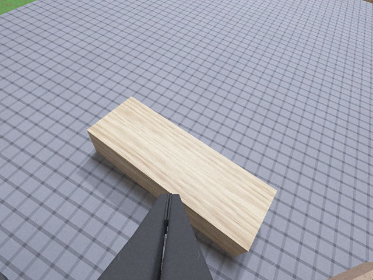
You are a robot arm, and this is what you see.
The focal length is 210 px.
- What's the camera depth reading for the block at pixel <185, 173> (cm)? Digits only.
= 16.4
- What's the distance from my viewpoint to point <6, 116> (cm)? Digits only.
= 21.2
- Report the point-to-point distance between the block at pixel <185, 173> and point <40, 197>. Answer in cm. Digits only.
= 12.0
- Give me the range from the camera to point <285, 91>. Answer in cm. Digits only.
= 28.2
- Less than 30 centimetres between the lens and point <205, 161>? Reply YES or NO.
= YES.
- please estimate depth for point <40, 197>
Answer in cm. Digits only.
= 17.3
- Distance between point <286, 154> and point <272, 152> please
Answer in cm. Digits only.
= 1.5
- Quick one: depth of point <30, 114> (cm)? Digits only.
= 21.7
